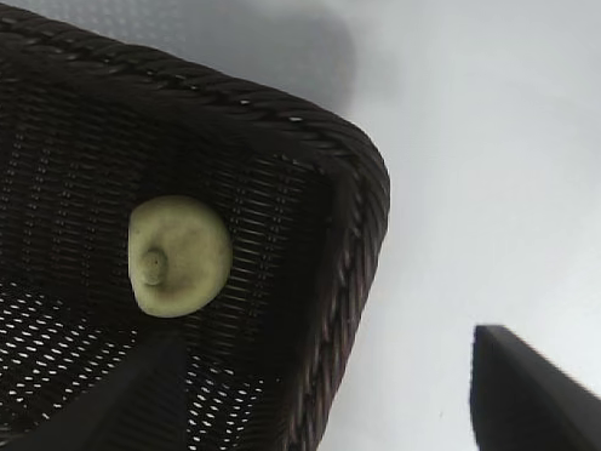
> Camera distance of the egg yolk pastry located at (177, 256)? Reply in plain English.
The depth is 31.5 cm.
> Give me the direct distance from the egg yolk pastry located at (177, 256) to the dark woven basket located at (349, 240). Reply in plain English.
approx 12.6 cm
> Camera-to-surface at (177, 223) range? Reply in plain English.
Estimated at 31.6 cm.
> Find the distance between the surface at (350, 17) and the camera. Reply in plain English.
Approximately 32.1 cm.
